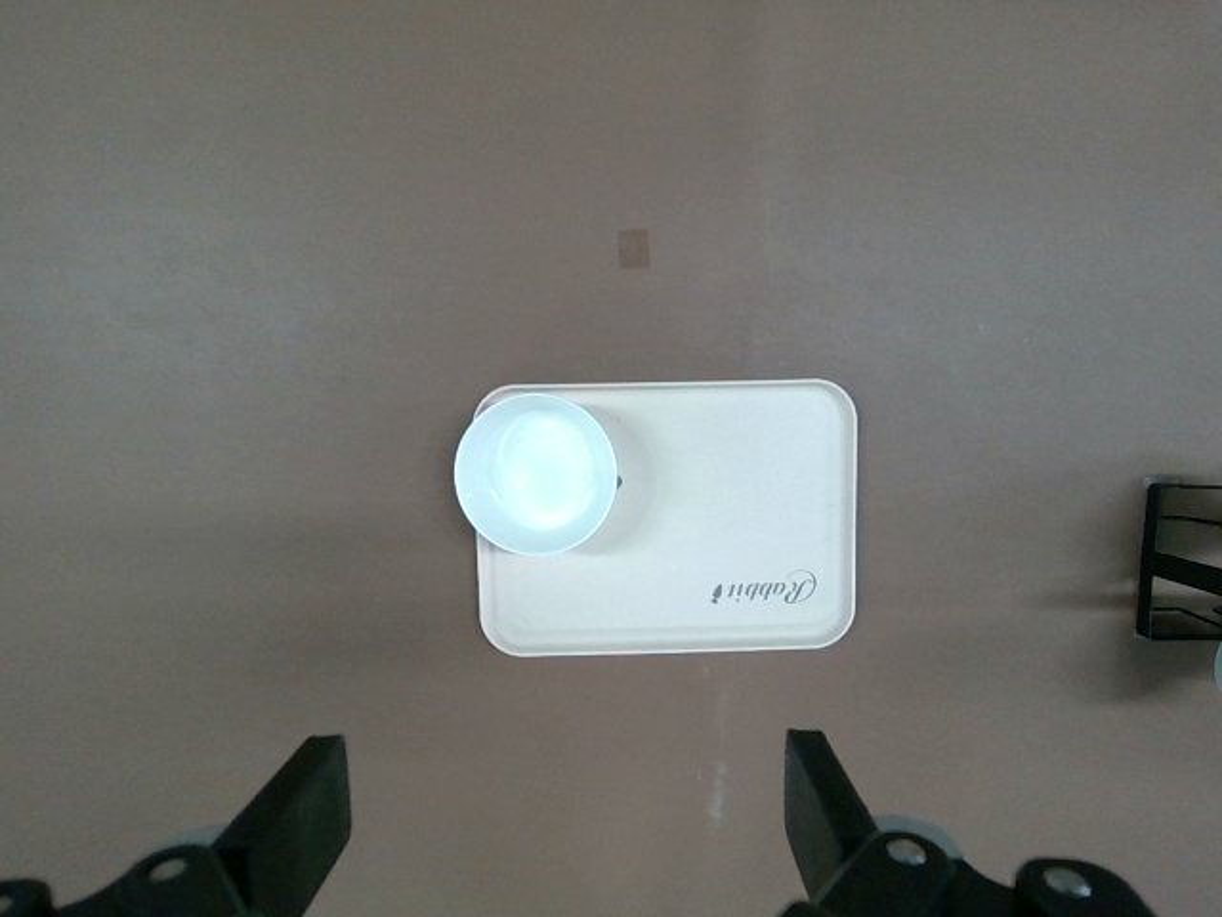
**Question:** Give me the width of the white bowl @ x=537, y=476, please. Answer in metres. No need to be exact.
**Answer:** 0.12 metres

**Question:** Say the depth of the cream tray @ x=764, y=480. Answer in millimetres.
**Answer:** 599 millimetres

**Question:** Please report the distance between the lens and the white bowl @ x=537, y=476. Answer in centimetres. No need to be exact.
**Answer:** 58 centimetres

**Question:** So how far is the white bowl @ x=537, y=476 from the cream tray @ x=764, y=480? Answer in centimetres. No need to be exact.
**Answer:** 18 centimetres

